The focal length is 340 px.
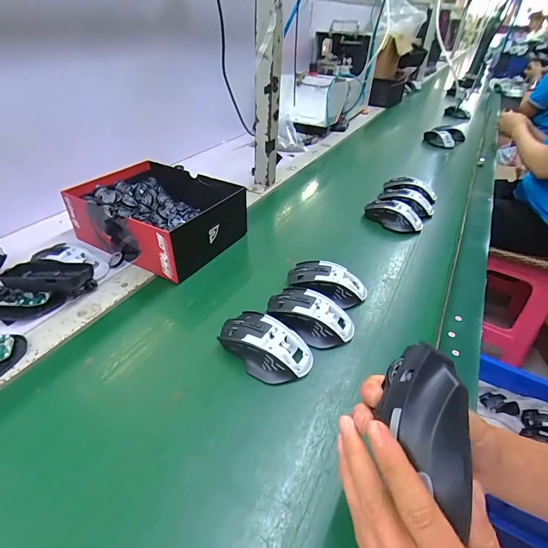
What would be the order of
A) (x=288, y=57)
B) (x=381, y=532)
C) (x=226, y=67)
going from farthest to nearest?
1. (x=288, y=57)
2. (x=226, y=67)
3. (x=381, y=532)

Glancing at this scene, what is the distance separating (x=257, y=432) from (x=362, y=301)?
0.241 metres

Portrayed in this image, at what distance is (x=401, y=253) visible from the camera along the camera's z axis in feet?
2.014

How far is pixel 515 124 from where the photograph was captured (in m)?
1.150

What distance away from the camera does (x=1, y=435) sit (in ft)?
1.065

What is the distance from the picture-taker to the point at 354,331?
44.9 centimetres

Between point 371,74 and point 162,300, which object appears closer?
point 162,300

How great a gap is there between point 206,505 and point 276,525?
0.200 feet

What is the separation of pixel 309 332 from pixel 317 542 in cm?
21.0

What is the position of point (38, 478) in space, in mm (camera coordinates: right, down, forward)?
(-208, 181, 304)

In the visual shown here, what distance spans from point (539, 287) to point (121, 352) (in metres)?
1.251

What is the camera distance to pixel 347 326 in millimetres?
448

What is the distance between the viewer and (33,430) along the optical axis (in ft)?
1.091

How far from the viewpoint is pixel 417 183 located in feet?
2.559

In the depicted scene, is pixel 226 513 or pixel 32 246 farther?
pixel 32 246

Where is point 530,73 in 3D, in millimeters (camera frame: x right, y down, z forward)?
(1481, -1161, 1991)

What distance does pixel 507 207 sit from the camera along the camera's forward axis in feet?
3.609

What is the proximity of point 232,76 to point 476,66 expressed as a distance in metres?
0.976

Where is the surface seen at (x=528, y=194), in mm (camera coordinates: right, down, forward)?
(806, -251, 1090)

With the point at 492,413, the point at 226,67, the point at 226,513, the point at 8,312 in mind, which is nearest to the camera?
the point at 226,513

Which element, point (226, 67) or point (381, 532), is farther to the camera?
point (226, 67)

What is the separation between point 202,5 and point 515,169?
1.564 meters

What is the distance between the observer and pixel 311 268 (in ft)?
1.666
